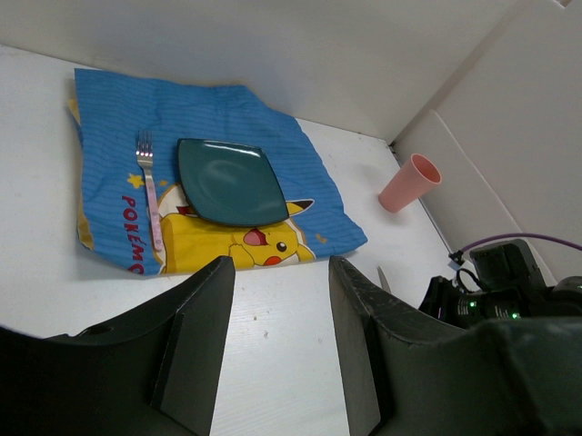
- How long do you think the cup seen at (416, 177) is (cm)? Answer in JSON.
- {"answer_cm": 14.5}
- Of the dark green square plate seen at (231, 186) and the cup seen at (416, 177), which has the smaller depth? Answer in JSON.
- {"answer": "dark green square plate"}
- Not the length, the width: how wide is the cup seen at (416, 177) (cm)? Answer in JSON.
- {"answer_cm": 7.0}
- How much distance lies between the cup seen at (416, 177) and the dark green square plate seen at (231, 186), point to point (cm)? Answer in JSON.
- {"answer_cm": 39.7}
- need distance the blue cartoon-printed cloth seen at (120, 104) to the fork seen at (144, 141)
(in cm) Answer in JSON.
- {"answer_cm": 7.1}
